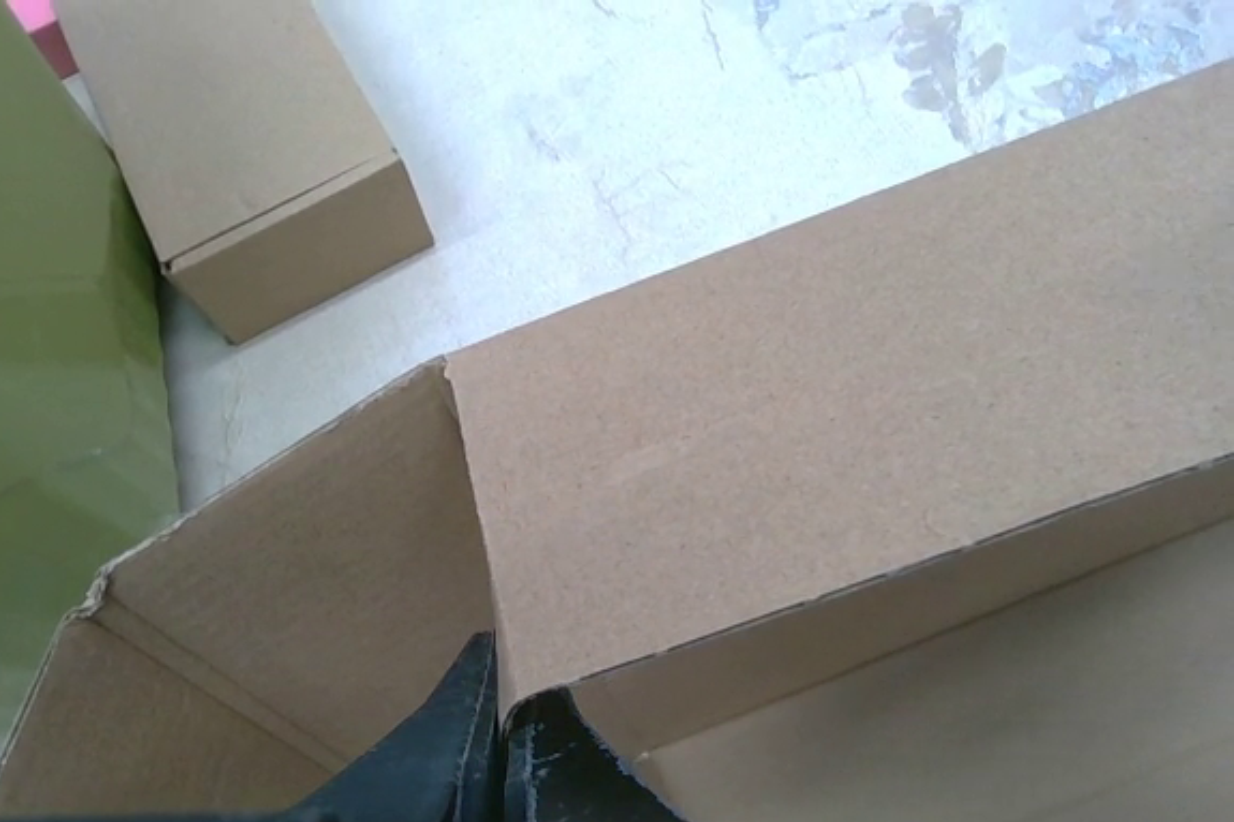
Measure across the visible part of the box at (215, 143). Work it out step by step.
True size ≈ 8.8 cm
Edge pixels: (128, 180), (354, 86)
Size in pixels = √((354 − 128)² + (180 − 86)²) = 245 px
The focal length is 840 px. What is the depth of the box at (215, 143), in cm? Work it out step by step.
Distance from the camera = focal length × true size ÷ size in pixels = 840 × 8.8 ÷ 245 = 30.2 cm
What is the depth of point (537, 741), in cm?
9.7
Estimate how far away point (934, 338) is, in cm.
11.2
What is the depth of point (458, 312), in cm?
32.9
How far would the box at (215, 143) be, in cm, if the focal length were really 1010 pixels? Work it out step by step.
Distance from the camera = focal length × true size ÷ size in pixels = 1010 × 8.8 ÷ 245 = 36.3 cm
